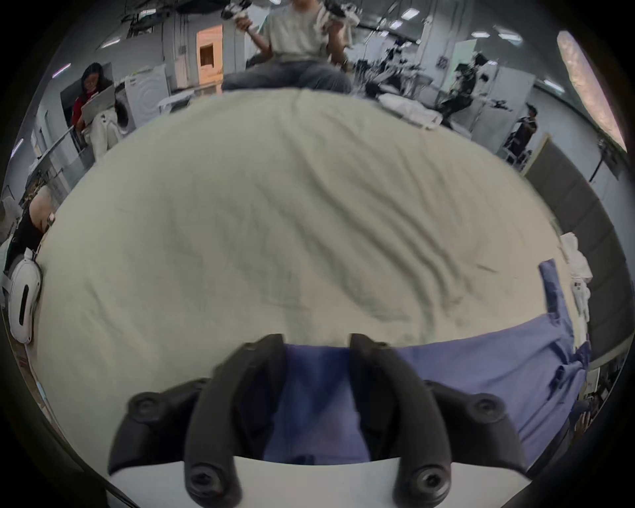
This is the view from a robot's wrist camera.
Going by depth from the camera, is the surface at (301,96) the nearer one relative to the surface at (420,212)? No.
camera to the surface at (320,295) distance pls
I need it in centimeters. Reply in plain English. From the viewpoint of this photo, the surface at (320,295) is 13.1 centimeters away.
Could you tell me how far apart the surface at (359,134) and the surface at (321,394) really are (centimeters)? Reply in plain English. Going straight from the surface at (359,134) to the surface at (321,394) covers 38.1 centimeters.
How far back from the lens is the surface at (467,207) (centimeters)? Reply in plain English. The distance from the camera to the surface at (467,207) is 22.7 centimeters.
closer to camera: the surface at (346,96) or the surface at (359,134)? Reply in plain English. Looking at the surface at (346,96) and the surface at (359,134), the camera sits closer to the surface at (359,134).
